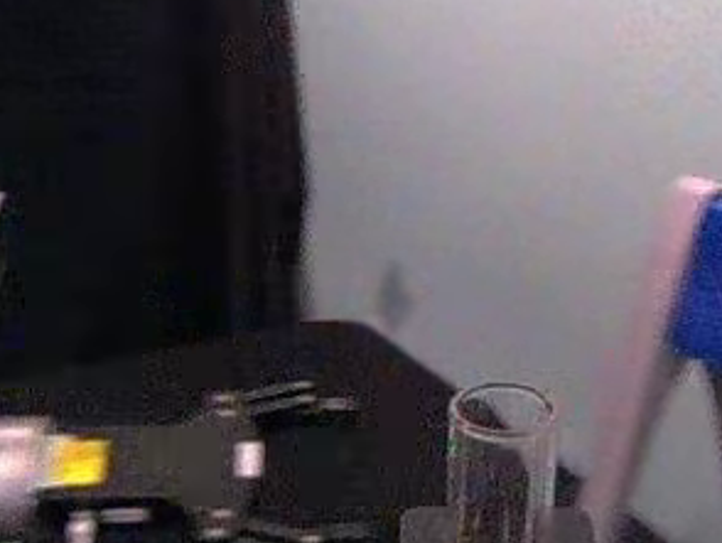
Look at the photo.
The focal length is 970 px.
1. Please report the distance between the lens and the point at (399, 38). Answer in a sentence.
The distance from the camera to the point at (399, 38) is 844 millimeters.
2. Please report the distance between the lens and the point at (443, 187). Answer in a sentence.
The distance from the camera to the point at (443, 187) is 819 millimeters.
3. Please report the distance between the lens and the point at (423, 259). Answer in a sentence.
The distance from the camera to the point at (423, 259) is 872 millimeters.
4. Please report the distance between the lens and the point at (656, 138). Answer in a sentence.
The distance from the camera to the point at (656, 138) is 577 millimeters.
5. Please report the distance between the lens and the point at (146, 372). Answer in a sentence.
The distance from the camera to the point at (146, 372) is 908 millimeters.
6. Please report the distance between the lens and the point at (281, 266). Answer in a sentence.
The distance from the camera to the point at (281, 266) is 1124 millimeters.
7. Estimate depth: the point at (654, 65). Answer in a sentence.
The z-distance from the camera to the point at (654, 65) is 568 millimeters.
8. Q: distance between the point at (443, 187) and the point at (146, 372)? Answer in a sentence.
Between the point at (443, 187) and the point at (146, 372), the distance is 323 millimeters.
